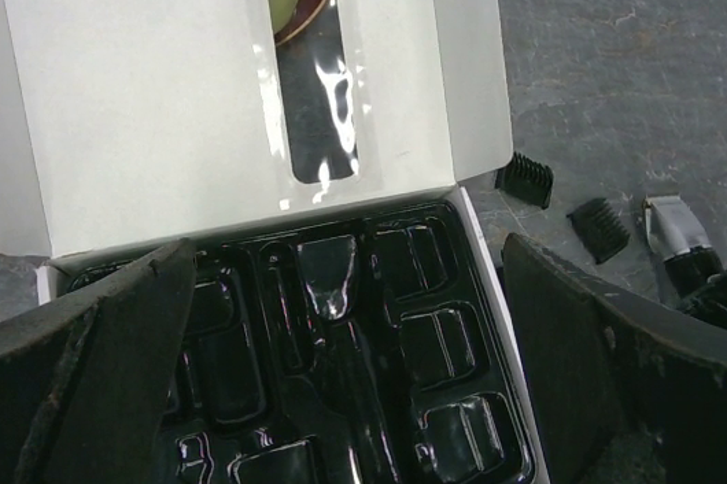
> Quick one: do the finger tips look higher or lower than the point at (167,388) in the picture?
higher
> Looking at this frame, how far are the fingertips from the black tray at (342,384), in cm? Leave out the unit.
20.6
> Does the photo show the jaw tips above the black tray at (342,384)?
yes
